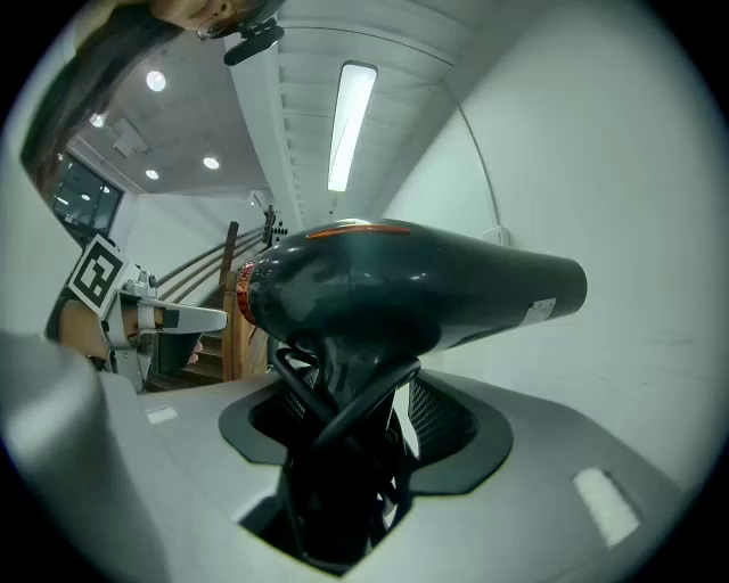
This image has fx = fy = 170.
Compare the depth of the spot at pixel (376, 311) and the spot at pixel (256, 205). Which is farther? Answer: the spot at pixel (256, 205)
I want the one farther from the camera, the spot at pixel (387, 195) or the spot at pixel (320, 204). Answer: the spot at pixel (320, 204)
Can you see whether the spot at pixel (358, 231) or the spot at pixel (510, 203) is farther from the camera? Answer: the spot at pixel (510, 203)
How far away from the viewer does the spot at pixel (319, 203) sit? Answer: 2.39 metres
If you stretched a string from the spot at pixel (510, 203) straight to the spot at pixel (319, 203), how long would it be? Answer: 2.47 metres
